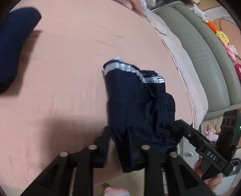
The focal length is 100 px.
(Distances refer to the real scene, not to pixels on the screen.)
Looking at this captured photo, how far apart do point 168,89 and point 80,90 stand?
11.35 inches

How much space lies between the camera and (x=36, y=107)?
83 millimetres

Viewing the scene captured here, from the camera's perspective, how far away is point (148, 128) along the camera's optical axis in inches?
5.29

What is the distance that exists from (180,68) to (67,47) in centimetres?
58.8

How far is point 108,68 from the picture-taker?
149mm

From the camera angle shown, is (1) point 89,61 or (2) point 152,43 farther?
(2) point 152,43

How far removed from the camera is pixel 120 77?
139mm

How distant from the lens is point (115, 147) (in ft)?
0.415

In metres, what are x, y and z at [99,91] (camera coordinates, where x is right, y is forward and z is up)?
(-0.033, 0.143, 0.010)

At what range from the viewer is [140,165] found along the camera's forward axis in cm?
5.9

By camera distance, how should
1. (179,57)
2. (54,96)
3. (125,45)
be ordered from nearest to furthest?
(54,96) < (125,45) < (179,57)

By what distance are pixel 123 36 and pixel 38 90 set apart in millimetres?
255

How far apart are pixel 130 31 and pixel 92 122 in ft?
1.090

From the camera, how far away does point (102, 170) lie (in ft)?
0.344

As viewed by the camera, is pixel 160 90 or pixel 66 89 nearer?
pixel 66 89

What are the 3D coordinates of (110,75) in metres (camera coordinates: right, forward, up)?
(-0.015, 0.142, 0.034)

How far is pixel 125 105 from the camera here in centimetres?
12.9

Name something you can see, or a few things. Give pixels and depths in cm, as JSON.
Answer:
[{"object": "navy shorts", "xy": [134, 106], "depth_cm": 13.7}, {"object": "pink bed", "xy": [65, 68], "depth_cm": 12.0}]
